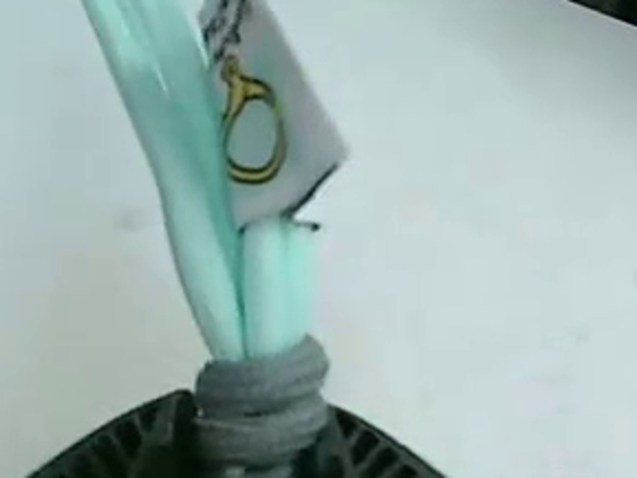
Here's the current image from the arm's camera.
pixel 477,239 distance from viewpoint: 41.0 cm
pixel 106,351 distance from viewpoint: 39.4 cm
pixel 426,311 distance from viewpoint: 39.4 cm
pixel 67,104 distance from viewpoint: 46.1 cm
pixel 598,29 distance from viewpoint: 46.0 cm
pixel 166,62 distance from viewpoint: 13.8 cm
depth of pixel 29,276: 41.4 cm
